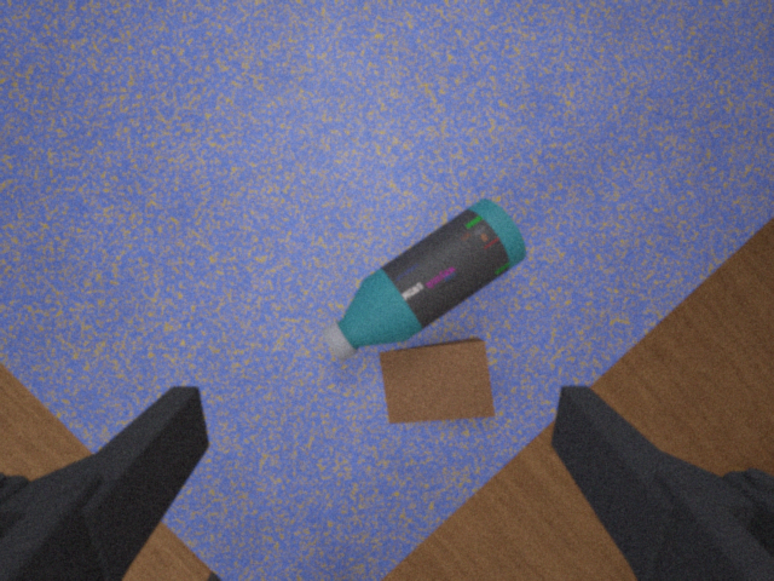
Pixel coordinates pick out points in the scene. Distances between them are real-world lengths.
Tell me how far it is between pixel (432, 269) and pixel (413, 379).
around 10.6 cm
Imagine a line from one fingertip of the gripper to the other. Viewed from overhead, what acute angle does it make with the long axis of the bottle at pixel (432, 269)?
around 34°
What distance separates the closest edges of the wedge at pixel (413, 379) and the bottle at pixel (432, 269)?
around 1.8 cm
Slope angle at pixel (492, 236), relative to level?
around 5°
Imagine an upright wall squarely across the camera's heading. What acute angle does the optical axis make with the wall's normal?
around 86°
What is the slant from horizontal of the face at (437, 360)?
around 13°
